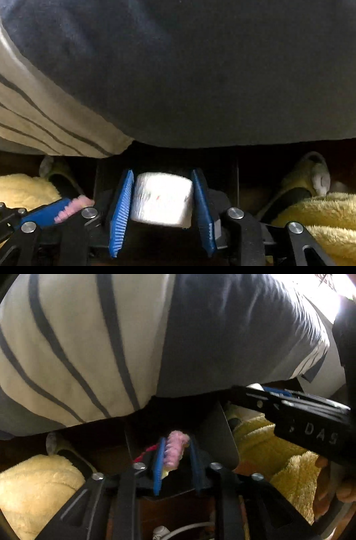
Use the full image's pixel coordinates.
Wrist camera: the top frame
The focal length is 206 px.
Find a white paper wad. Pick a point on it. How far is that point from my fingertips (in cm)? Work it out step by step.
Where the fingertips would meet: at (161, 182), depth: about 12.9 cm
White paper wad: at (162, 199), depth: about 9.6 cm
Forward = object depth - fingertip depth = 9.6 - 12.9 = -3.3 cm
Right of the fingertips: about 0.0 cm
Down from the fingertips: about 0.0 cm
Total distance = sqrt(forward^2 + right^2 + down^2) = sqrt((-3.3)^2 + 0.0^2 + 0.0^2) = 3.3 cm
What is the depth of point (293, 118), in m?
0.14
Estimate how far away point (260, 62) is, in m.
0.09
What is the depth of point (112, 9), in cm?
7.6
